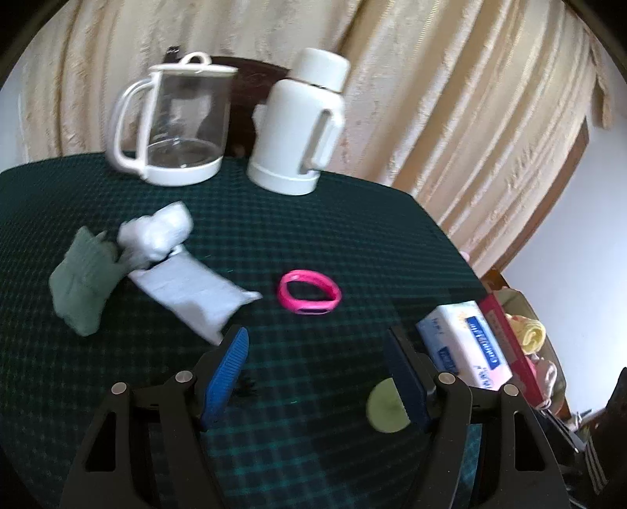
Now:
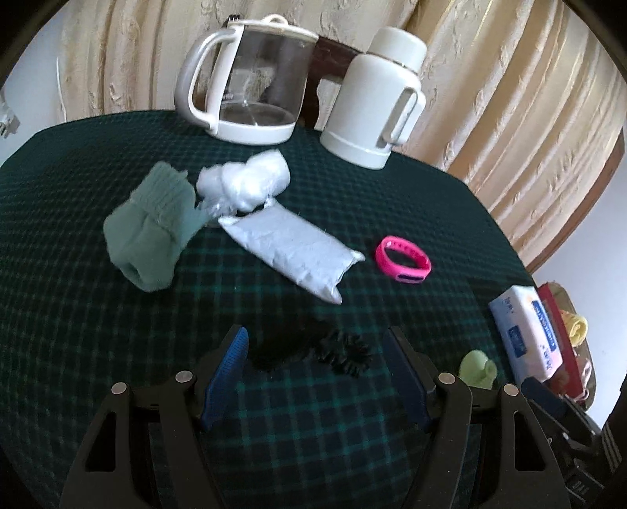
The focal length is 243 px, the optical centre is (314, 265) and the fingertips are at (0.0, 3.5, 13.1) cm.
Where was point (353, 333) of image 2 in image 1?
[246, 369]
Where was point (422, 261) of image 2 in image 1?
[330, 292]
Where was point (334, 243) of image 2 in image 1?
[225, 287]
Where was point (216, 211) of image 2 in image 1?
[134, 262]
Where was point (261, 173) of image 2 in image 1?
[164, 226]
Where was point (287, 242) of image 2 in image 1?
[178, 292]
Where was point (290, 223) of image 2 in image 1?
[186, 272]
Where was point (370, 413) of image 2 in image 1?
[263, 440]
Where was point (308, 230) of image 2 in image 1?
[201, 277]
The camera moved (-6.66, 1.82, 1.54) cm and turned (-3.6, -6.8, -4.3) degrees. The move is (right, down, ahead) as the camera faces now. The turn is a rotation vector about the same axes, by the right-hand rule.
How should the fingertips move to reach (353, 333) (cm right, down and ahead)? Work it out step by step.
Match in image 1: (246, 369)
Lens distortion: too large to triangulate
Depth by eye ≈ 17.0 cm
Right of the camera ≈ 2.8 cm
Down from the camera ≈ 5.0 cm
From the fingertips = (right, down, depth) - fingertips = (2.8, 5.0, 17.0) - (0.0, 3.5, 13.1) = (2.8, 1.5, 3.9) cm
Between the fingers? no
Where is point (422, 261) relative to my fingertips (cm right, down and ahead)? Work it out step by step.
Match in image 1: (330, 292)
Lens distortion: too large to triangulate
Depth by eye ≈ 23.8 cm
Right of the camera ≈ 11.4 cm
Down from the camera ≈ -0.4 cm
From the fingertips = (right, down, depth) - fingertips = (11.4, -0.4, 23.8) - (0.0, 3.5, 13.1) = (11.4, -3.9, 10.7) cm
Between the fingers? no
